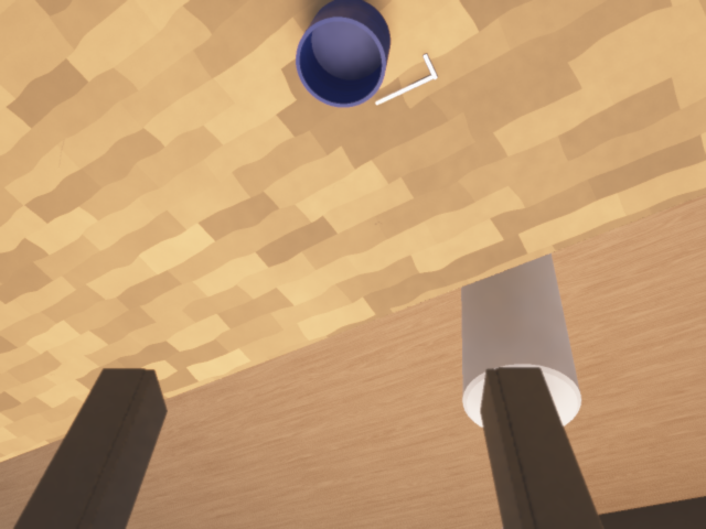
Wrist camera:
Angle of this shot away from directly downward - 40°
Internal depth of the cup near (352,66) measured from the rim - 3.2 centimetres
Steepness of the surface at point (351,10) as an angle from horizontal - 89°
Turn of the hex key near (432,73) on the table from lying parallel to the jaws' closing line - 28°
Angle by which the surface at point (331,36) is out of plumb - 90°
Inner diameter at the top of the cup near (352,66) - 4.2 centimetres
